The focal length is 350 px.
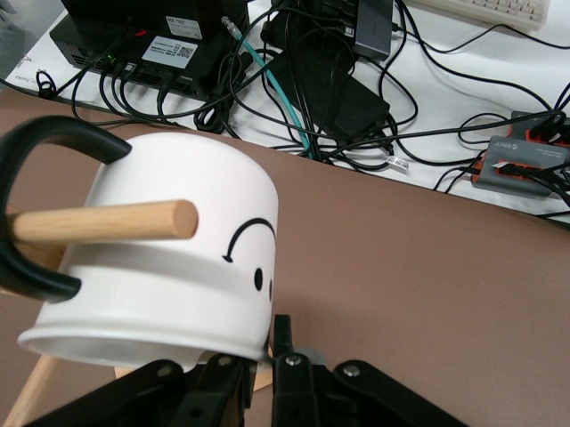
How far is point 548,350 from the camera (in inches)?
14.80

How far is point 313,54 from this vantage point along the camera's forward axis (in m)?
0.514

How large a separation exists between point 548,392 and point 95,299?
0.446 metres

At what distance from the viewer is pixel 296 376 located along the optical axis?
0.109m

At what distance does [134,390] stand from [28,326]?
39.2 centimetres

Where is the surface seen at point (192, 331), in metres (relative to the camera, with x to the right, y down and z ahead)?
(-0.031, 0.037, 0.111)

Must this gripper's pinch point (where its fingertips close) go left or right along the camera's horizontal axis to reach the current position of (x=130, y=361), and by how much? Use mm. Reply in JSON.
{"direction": "left", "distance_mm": 62}

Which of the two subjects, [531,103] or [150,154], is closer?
[150,154]

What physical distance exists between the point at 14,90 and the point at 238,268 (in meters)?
0.612

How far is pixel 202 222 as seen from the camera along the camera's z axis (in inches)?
4.90

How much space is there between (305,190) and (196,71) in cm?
23.7

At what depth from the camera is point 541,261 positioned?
0.417m

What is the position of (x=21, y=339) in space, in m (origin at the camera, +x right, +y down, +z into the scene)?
(-0.087, 0.040, 0.112)

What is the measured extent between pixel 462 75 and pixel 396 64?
0.102m

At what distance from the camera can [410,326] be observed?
38.8 centimetres

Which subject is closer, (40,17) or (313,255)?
(313,255)

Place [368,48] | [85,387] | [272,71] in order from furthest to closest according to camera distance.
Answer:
[368,48]
[272,71]
[85,387]

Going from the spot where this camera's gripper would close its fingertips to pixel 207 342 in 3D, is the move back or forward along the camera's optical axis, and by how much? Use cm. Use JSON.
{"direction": "back", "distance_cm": 5.1}

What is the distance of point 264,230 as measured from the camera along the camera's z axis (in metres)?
0.146

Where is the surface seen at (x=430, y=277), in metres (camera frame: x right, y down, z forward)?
(0.170, 0.071, 0.410)

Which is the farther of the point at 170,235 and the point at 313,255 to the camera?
the point at 313,255

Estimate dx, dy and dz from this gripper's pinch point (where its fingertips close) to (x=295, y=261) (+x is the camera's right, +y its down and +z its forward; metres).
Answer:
(0.019, -0.008, 0.254)

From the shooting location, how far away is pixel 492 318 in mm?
390

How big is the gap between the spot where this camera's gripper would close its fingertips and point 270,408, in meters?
0.234

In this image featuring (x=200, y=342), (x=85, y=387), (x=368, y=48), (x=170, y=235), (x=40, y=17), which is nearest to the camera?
(x=170, y=235)

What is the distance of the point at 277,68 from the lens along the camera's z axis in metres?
0.498
